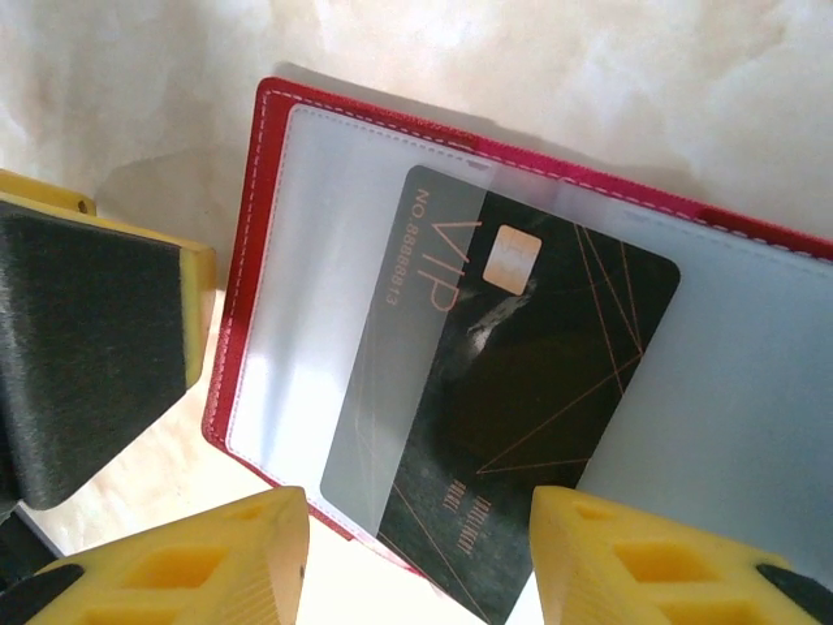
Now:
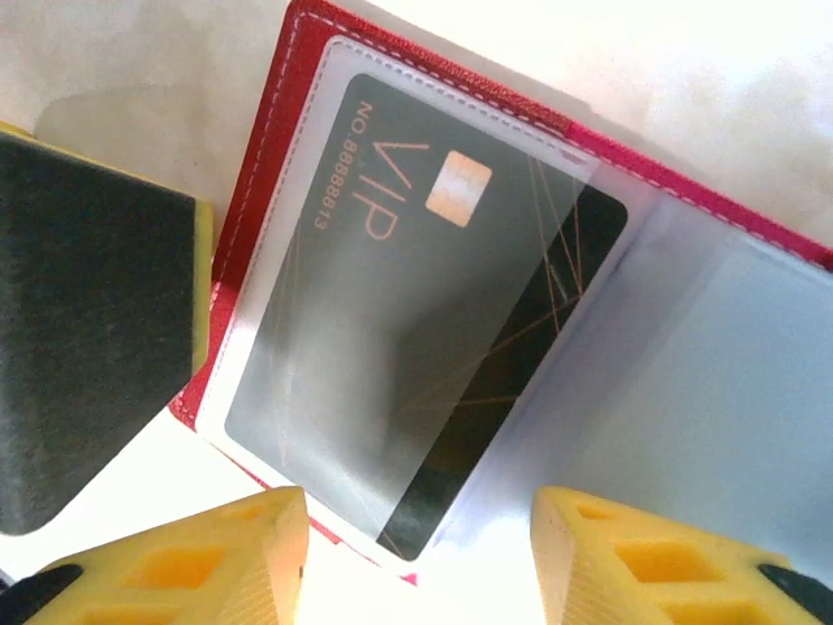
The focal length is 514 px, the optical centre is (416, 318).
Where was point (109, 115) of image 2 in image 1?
[144, 179]
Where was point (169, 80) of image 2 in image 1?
[185, 149]
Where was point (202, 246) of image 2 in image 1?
[188, 285]
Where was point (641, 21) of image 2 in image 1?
[525, 80]
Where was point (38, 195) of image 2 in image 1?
[51, 253]
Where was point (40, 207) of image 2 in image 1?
[53, 261]
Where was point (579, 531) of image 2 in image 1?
on the gripper
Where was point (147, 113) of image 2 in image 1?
[170, 176]
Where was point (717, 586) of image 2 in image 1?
on the gripper
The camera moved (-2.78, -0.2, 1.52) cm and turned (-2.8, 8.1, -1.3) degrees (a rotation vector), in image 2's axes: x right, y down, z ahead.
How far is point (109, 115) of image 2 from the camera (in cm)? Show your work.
Match in image 1: (144, 179)
Lens distortion: small
With the camera's turn undone = (144, 179) rotated by (2.8, -8.1, 1.3) degrees = (41, 130)
Shift in x = 41 - 109 = -68 px
Pixels from centre = 41 - 416 = -375 px
Depth = (focal length * move right - pixels from centre * move ahead) / shift = (514 * (-2.78) - (-375) * 1.52) / (-68) = (-1428.92 - (-570)) / (-68) = -858.92 / (-68) = 12.6 cm
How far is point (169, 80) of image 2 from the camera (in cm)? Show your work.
Match in image 1: (185, 149)
Lens distortion: small
With the camera's turn undone = (185, 149) rotated by (2.8, -8.1, 1.3) degrees = (90, 99)
Shift in x = 90 - 169 = -79 px
Pixels from centre = 90 - 416 = -326 px
Depth = (focal length * move right - pixels from centre * move ahead) / shift = (514 * (-2.78) - (-326) * 1.52) / (-79) = (-1428.92 - (-495.52)) / (-79) = -933.4 / (-79) = 11.8 cm
